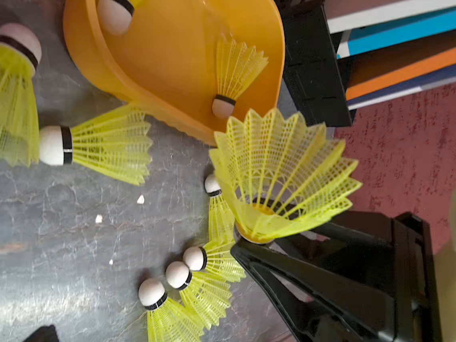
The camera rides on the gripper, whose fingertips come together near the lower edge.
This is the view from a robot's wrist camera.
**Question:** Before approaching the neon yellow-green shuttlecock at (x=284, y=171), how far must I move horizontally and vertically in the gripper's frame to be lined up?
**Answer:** 0.048 m to the right; 0.032 m up

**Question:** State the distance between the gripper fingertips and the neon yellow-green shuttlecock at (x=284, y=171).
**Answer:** 0.085 m

